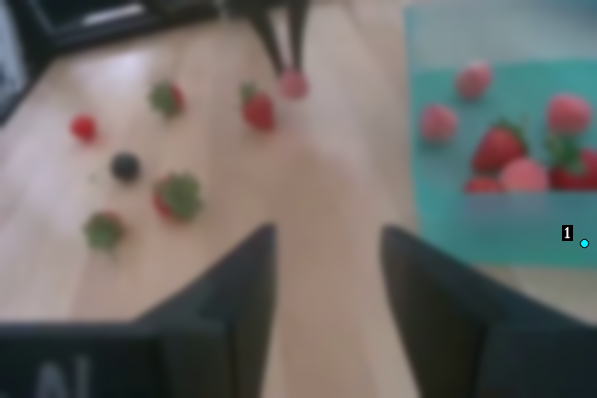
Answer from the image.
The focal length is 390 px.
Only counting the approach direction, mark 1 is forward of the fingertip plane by 8.5 centimetres.
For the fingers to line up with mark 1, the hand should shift 14.3 centimetres right.
